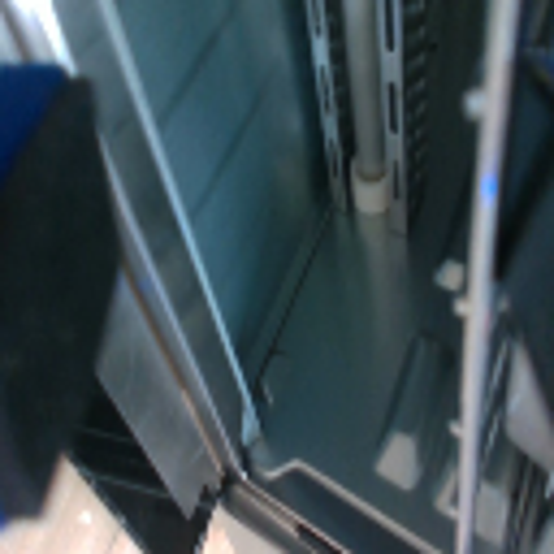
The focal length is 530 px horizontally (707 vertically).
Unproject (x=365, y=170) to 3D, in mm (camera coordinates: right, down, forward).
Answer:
(32, -28, 192)

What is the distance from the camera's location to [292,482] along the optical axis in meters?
0.16

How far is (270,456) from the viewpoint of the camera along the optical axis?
0.549ft

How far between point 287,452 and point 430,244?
0.07 meters

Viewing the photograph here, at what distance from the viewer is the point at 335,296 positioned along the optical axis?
18.7cm

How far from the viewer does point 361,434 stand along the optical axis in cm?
16.3

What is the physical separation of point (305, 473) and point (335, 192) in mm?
80

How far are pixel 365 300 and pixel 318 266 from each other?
0.02 meters

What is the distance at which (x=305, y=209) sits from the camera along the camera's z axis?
197 millimetres

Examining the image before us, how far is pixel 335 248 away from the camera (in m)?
0.20

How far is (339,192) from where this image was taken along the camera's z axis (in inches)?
7.89

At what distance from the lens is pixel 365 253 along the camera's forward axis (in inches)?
7.56

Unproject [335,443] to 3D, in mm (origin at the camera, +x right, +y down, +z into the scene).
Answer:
(18, 39, 164)

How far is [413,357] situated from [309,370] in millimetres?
33

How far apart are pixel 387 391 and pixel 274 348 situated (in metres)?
0.04

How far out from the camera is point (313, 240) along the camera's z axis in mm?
199

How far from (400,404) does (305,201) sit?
0.07 meters

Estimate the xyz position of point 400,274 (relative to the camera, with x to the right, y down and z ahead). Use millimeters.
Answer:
(42, 0, 185)
